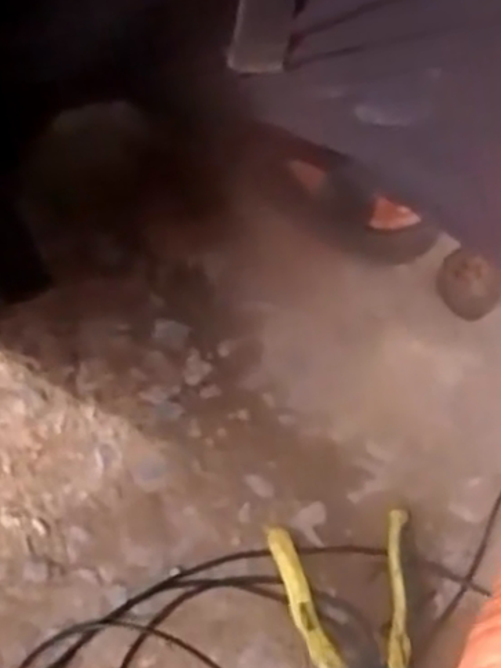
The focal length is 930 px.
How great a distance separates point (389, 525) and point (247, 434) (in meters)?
0.13

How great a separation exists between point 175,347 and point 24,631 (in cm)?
23.9

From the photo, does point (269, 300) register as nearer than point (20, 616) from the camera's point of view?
No

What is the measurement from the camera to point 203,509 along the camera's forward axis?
685 millimetres

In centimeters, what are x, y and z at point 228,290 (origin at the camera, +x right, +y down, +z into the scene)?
(-1.7, -3.3, 74.1)

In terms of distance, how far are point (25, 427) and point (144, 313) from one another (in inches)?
4.91

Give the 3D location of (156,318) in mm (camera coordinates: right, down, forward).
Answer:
(-72, -11, 732)

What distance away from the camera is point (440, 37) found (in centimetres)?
44.6

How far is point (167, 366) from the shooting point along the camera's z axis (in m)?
0.73

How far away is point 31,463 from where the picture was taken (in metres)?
0.70

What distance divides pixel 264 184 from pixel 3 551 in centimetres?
35.0

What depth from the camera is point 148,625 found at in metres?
0.65

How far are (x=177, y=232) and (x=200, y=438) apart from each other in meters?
0.17

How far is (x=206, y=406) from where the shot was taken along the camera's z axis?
2.344 feet

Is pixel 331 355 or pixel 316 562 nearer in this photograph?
pixel 316 562

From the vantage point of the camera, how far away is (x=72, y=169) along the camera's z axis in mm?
770

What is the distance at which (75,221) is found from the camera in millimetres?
768

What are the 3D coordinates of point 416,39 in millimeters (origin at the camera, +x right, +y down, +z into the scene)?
(77, -135, 448)

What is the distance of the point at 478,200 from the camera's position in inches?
17.34

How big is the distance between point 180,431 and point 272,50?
13.13 inches

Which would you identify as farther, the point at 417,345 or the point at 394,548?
the point at 417,345
